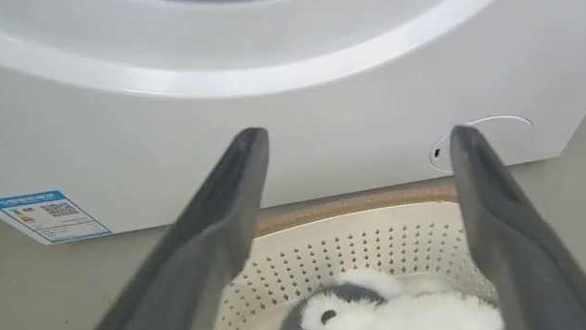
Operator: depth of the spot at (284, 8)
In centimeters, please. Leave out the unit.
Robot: 32.7
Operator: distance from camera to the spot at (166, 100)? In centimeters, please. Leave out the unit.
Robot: 37.3
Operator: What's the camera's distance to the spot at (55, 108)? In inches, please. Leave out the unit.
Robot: 14.7
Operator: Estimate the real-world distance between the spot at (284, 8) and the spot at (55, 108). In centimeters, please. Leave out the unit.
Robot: 18.9
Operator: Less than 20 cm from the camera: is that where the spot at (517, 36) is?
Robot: No.
